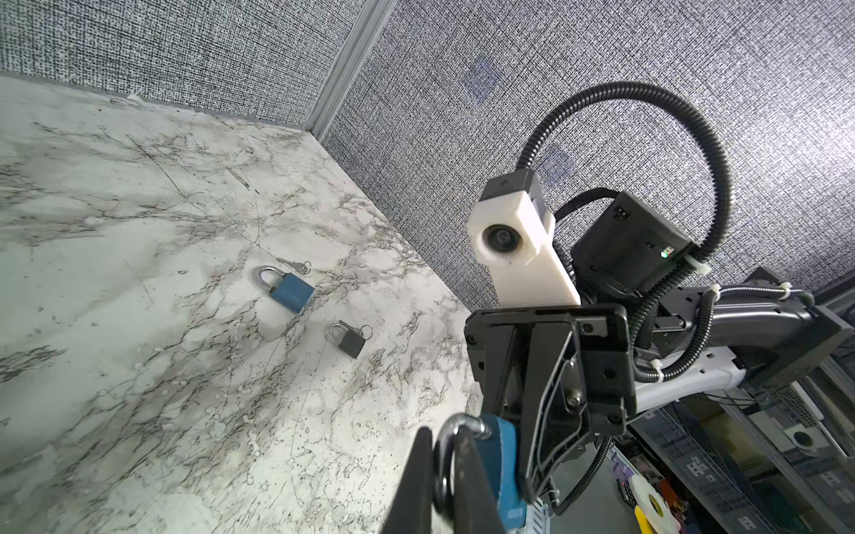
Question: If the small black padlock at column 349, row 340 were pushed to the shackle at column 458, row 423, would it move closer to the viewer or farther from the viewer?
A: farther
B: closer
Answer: B: closer

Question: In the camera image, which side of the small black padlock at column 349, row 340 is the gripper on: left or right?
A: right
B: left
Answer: A: right

